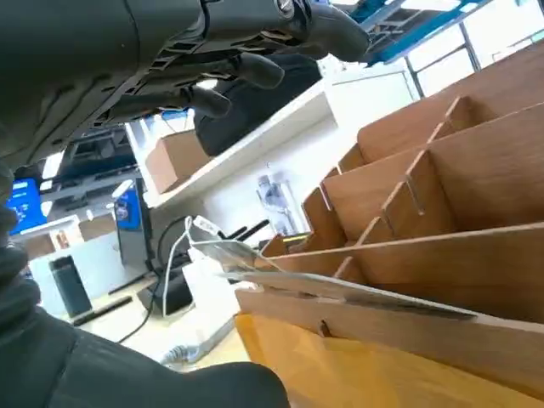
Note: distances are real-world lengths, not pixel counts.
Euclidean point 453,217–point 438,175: 2.4 cm
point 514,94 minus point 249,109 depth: -46.1 cm
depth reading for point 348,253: 16.3 cm
